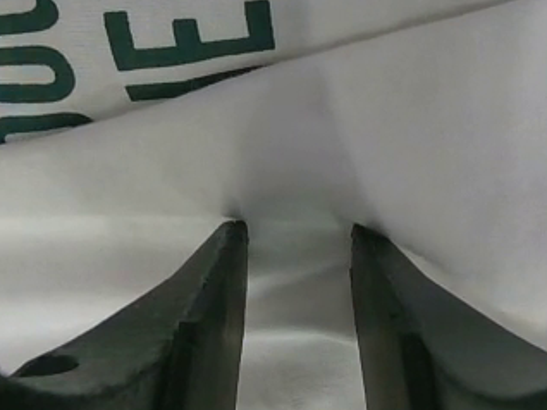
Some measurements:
The range offset of the spot at pixel x=119, y=267 beyond the spot at pixel x=482, y=86 is 3 centimetres.
